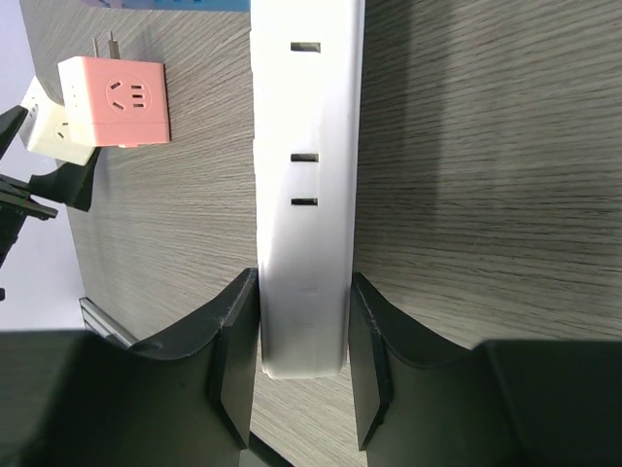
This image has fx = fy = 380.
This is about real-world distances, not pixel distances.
**dist the spot at column 115, row 166 to the spot at column 162, row 187? Answer in a sentence.**
In the real scene, the spot at column 115, row 166 and the spot at column 162, row 187 are separated by 0.128 m, point to point.

**How much distance separates the camera from the spot at column 162, row 187? Answer in a sentence.**
In this image, the depth of the spot at column 162, row 187 is roughly 0.334 m.

**Next: depth of the spot at column 2, row 316 minus depth of the spot at column 309, row 202. Answer in a sentence.**
Relative to the camera, the spot at column 2, row 316 is deeper than the spot at column 309, row 202 by 0.555 m.

